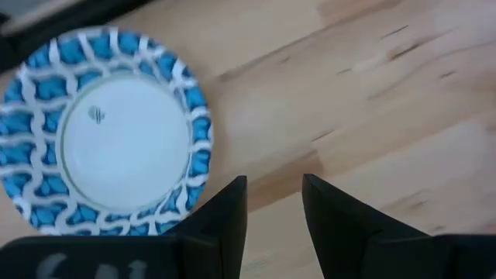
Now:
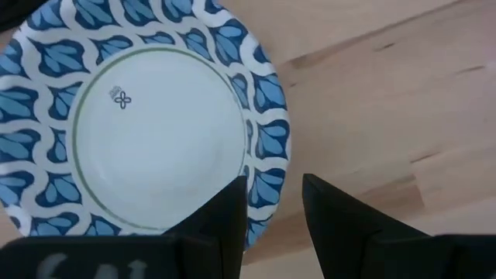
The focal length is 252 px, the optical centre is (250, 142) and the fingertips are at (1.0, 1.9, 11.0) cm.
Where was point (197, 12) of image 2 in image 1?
[143, 49]
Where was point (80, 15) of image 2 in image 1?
[63, 56]
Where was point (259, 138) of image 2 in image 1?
[192, 130]
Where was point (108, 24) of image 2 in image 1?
[83, 61]
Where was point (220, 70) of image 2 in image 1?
[165, 88]
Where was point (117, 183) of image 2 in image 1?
[97, 178]
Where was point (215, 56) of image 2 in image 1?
[160, 79]
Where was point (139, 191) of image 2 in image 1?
[113, 183]
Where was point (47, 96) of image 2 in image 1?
[40, 116]
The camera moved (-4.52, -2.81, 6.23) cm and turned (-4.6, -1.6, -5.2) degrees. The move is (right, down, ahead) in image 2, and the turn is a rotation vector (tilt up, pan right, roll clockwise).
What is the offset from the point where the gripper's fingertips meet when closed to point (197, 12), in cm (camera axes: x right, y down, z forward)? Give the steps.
Match in image 1: (143, 49)
Lens distortion: small
Corrected for the turn = (143, 49) rotated by (4.6, 1.6, 5.2) degrees = (158, 17)
Shift in x = 158 - 197 = -39 px
Pixels from centre = 158 - 250 = -92 px
Depth = (focal length * move right - pixels from centre * move ahead) / shift = (252 * (-4.52) - (-92) * 6.23) / (-39) = (-1139.04 - (-573.16)) / (-39) = -565.88 / (-39) = 14.5 cm
Right of the camera = (x - centre x) * depth / focal length = (197 - 250) * 14.5 / 252 = -3.0 cm
Down from the camera = (y - centre y) * depth / focal length = (12 - 142) * 14.5 / 252 = -7.5 cm
From the fingertips = (right, down, depth) - fingertips = (-3.0, -7.5, 14.5) - (1.0, 1.9, 11.0) = (-4.0, -9.4, 3.5) cm
Between the fingers? no
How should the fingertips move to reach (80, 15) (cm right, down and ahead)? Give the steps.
Match in image 1: (63, 56)
Lens distortion: small
Corrected for the turn = (63, 56) rotated by (4.6, 1.6, 5.2) degrees = (77, 18)
Shift in x = 77 - 80 = -3 px, too small to triangulate
Depth: about 14.5 cm
Right of the camera: about -9.9 cm
Down from the camera: about -7.4 cm
From the fingertips = (right, down, depth) - fingertips = (-9.9, -7.4, 14.5) - (1.0, 1.9, 11.0) = (-10.9, -9.3, 3.5) cm
Between the fingers? no
